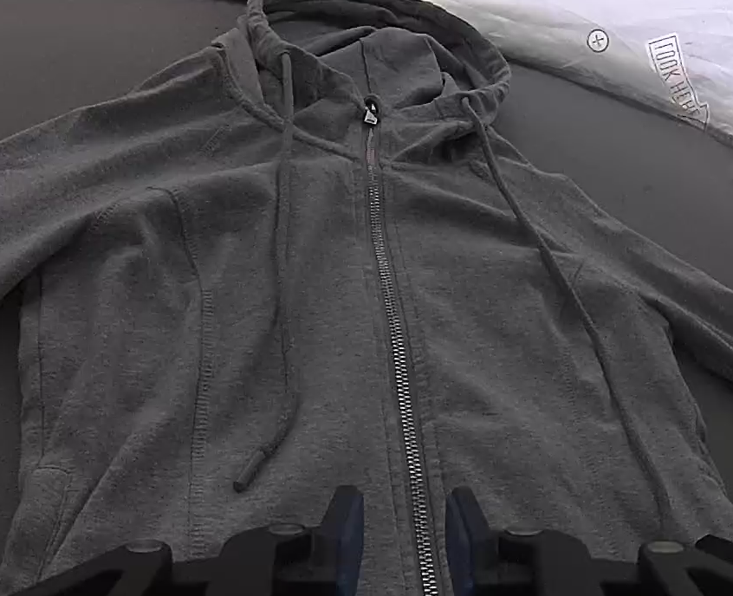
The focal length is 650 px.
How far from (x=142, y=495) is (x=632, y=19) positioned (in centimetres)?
69.7

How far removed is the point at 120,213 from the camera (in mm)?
293

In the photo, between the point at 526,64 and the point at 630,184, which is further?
the point at 526,64

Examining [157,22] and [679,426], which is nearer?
[679,426]

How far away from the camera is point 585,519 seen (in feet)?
0.903

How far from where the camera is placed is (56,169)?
330 millimetres

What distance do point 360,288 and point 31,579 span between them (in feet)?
0.691

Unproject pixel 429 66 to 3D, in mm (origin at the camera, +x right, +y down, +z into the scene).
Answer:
(50, -195, 518)

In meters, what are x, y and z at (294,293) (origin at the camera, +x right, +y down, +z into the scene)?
(-0.035, -0.002, 0.312)

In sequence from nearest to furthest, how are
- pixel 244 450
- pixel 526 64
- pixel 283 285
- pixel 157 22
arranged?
1. pixel 244 450
2. pixel 283 285
3. pixel 157 22
4. pixel 526 64

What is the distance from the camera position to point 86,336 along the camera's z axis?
0.858ft

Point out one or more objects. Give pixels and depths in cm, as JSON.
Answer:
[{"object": "grey zip hoodie", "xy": [320, 292], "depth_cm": 32.8}]

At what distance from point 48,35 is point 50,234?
0.268 metres

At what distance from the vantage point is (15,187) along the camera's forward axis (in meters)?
0.311

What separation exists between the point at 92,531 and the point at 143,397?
6.3 cm

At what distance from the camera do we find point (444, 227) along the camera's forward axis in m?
0.392

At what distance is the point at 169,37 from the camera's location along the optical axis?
0.482 metres

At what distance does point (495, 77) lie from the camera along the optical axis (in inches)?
21.53
